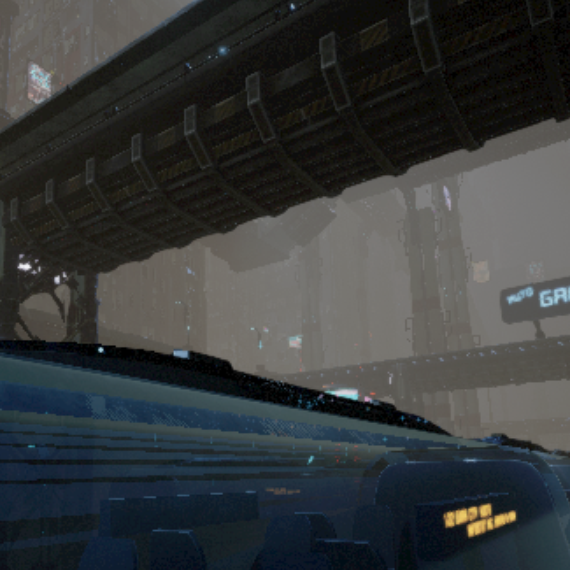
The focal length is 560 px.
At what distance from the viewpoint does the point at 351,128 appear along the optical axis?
970 centimetres

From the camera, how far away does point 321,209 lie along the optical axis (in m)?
51.9

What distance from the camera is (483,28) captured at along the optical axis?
8480mm

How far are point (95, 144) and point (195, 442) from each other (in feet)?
98.6

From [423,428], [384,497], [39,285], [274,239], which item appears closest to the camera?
[423,428]

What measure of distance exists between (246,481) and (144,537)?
32.9 metres

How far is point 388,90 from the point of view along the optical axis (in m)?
9.27

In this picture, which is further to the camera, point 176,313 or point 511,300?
point 176,313

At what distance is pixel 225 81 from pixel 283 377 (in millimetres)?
34325

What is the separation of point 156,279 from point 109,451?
2443 centimetres

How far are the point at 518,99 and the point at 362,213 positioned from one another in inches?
2975

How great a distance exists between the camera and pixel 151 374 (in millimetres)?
2361

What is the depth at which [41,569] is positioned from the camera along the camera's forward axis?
12.8m

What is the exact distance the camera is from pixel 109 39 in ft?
181

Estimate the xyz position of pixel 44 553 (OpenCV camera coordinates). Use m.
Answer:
(-12.35, 13.73, 25.76)

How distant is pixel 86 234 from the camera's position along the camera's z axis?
12.6 metres

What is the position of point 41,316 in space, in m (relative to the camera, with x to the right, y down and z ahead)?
(-13.66, 1.74, 29.86)

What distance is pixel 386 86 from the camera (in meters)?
9.31

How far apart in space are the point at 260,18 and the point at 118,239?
5.66m

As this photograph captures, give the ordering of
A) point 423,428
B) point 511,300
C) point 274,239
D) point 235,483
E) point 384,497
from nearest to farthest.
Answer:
point 423,428, point 384,497, point 511,300, point 235,483, point 274,239

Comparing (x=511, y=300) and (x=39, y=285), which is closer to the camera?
(x=39, y=285)

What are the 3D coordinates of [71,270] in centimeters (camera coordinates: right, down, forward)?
(-575, -36, 1456)

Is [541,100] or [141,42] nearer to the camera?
[541,100]
